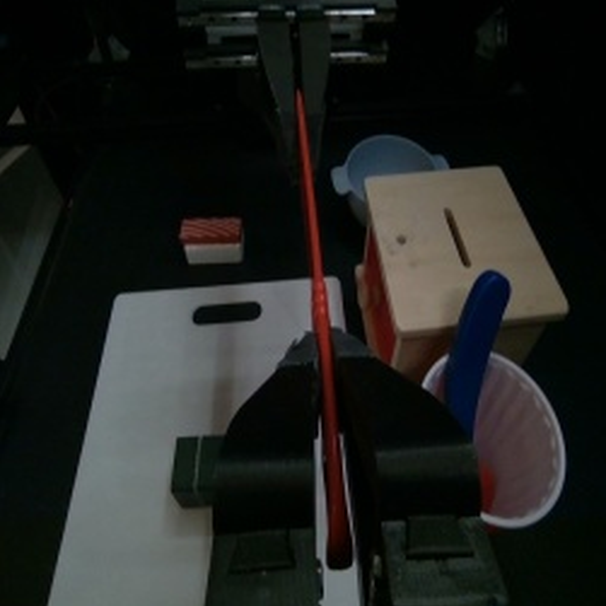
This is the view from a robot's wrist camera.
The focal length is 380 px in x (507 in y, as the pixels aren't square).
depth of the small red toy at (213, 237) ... 45.5 centimeters
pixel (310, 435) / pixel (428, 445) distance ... 2.4 centimeters
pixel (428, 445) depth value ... 7.4 centimeters
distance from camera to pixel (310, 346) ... 12.3 centimeters
